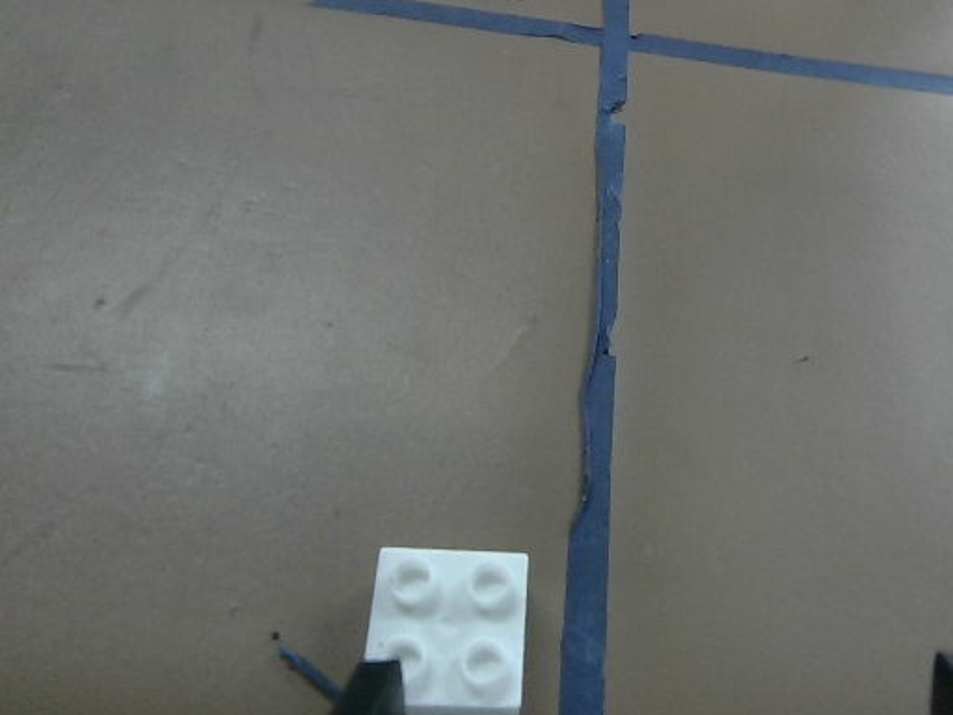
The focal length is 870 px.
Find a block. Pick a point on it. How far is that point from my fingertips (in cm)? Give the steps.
Where the fingertips would meet: at (663, 678), depth ≈ 16.0 cm
Block: at (449, 607), depth ≈ 17.7 cm
Forward = object depth - fingertip depth = 17.7 - 16.0 = 1.7 cm
Right of the fingertips ≈ -4.2 cm
Down from the fingertips ≈ -0.8 cm
Straight-line distance = √(forward² + right² + down²) = √(1.7² + (-4.2)² + (-0.8)²) = 4.6 cm
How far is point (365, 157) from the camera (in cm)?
26.5
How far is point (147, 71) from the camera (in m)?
0.271
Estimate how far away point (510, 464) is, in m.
0.220
